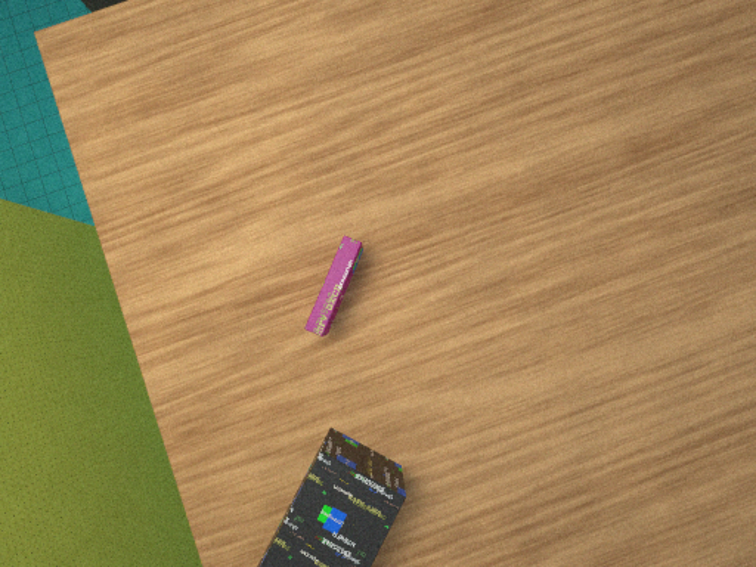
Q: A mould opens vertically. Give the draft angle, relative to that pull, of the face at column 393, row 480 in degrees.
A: 0 deg
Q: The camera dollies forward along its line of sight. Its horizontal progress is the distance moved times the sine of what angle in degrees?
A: 4 deg
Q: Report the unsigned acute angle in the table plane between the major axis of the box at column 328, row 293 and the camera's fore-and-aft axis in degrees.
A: 22 deg
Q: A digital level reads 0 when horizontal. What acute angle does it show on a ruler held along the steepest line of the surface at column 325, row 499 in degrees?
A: 0 deg
